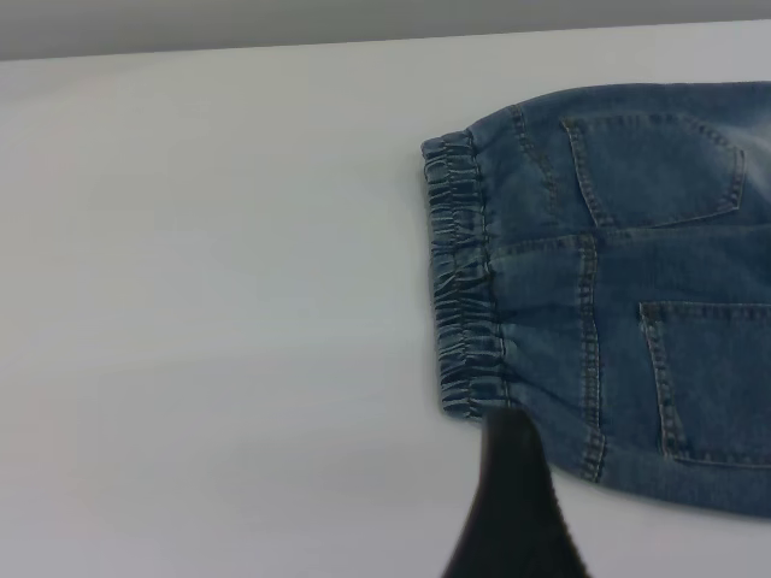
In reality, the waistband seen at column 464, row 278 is 4.0 cm wide.
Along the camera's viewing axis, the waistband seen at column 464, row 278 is 50.7 cm out.
